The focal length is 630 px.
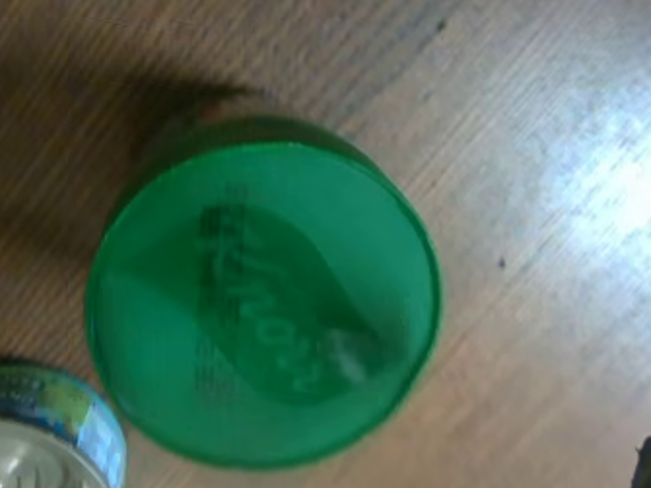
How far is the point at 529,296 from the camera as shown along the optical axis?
223mm

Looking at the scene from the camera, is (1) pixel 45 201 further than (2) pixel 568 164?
No

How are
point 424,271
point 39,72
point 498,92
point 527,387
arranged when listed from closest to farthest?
point 424,271 → point 39,72 → point 498,92 → point 527,387

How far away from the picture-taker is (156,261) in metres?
0.11

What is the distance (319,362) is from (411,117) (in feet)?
0.33

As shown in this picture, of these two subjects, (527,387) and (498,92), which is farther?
(527,387)

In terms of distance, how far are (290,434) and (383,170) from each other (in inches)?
3.88

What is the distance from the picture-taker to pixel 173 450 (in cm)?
12.1

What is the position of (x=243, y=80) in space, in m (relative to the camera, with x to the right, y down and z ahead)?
(-0.024, -0.047, 0.181)

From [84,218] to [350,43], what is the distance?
94 mm

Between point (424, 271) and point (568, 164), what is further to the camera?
point (568, 164)

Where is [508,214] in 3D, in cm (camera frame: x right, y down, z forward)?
(6.1, -1.0, 21.1)

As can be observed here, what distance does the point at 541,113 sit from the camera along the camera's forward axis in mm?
202

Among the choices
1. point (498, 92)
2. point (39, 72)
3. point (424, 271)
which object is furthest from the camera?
point (498, 92)

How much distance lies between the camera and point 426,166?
0.20 m

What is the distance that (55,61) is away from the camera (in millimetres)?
171

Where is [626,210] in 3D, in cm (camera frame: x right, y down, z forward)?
(10.4, -1.1, 21.9)

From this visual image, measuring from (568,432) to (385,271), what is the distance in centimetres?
16.7

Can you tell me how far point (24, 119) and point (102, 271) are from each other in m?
0.09

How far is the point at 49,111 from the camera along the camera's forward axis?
17.4 cm

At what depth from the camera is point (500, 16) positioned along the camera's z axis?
18.9 centimetres

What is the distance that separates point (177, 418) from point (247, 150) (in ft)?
0.17

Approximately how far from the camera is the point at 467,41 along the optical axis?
190 millimetres
